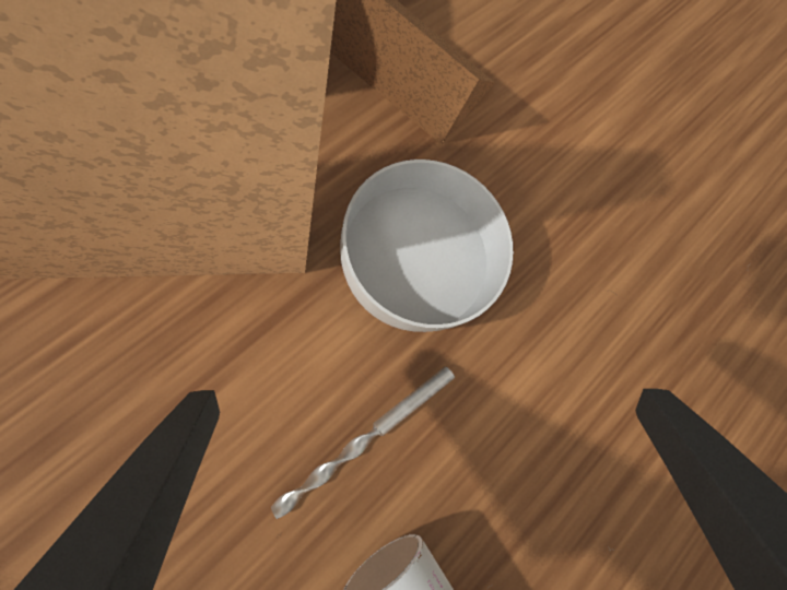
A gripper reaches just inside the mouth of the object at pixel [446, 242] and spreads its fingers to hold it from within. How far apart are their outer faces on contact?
approximately 7 cm

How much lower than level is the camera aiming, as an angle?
approximately 72 deg

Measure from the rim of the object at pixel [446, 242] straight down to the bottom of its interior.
approximately 2 cm

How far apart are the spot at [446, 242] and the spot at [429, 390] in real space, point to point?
approximately 6 cm

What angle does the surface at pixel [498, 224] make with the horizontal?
approximately 88 deg

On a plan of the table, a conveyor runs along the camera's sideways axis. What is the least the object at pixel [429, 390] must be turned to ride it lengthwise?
approximately 37 deg

